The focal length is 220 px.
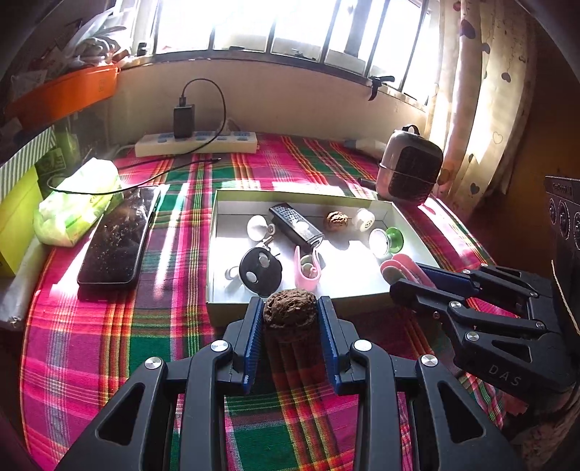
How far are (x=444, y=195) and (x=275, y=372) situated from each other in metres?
0.60

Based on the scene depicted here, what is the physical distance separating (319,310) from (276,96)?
0.54 metres

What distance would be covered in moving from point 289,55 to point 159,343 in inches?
24.79

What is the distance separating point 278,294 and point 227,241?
5.24 inches

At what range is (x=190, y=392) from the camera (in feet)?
0.17

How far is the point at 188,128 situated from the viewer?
36.6 cm

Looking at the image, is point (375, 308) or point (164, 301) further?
point (375, 308)

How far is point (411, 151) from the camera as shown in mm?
307

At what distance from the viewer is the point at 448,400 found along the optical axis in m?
0.05

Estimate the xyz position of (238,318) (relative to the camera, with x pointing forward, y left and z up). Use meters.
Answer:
(0.157, 0.038, -0.054)

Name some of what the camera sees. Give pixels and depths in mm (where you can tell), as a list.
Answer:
- tissue pack (76,203)
- black phone (118,239): 188 mm
- white spool (364,219): 273 mm
- brown walnut (289,310): 104 mm
- black lighter-like case (295,227): 234 mm
- shallow box (218,232)

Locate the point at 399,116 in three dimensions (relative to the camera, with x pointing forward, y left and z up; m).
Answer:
(0.563, -0.351, 0.413)

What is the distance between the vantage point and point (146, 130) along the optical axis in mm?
414

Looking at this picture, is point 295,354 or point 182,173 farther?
point 182,173

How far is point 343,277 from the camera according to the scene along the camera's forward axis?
0.744 ft

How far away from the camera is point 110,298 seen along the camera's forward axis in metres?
0.15

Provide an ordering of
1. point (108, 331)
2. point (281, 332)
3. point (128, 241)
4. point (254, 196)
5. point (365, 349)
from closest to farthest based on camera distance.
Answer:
point (365, 349), point (281, 332), point (108, 331), point (128, 241), point (254, 196)

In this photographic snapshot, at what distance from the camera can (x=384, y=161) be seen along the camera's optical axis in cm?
34.3
